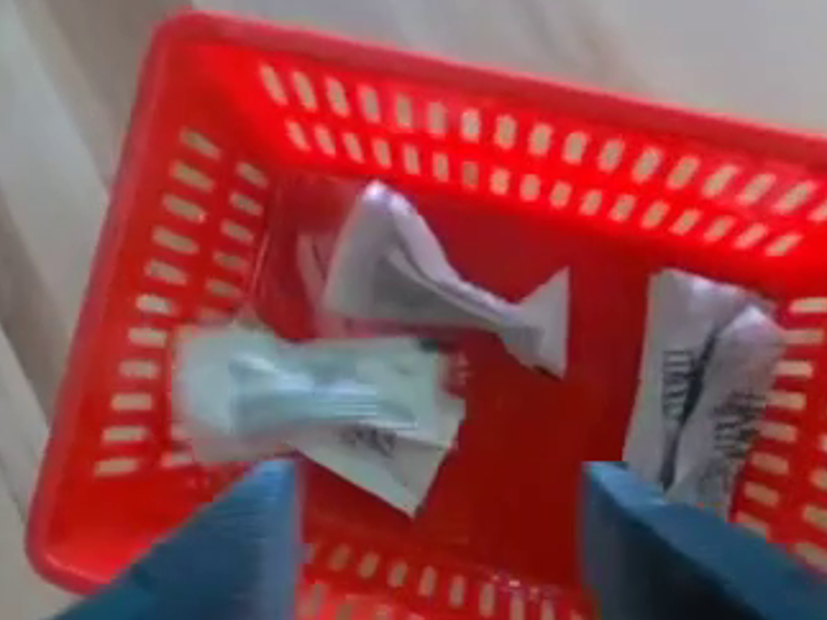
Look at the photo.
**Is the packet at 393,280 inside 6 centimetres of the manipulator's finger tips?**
Nope

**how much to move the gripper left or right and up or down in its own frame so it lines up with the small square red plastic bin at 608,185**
Right 3.9 centimetres, then up 2.7 centimetres

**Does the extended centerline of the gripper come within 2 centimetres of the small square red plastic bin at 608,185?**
Nope

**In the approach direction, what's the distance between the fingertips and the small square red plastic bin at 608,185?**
8.0 centimetres

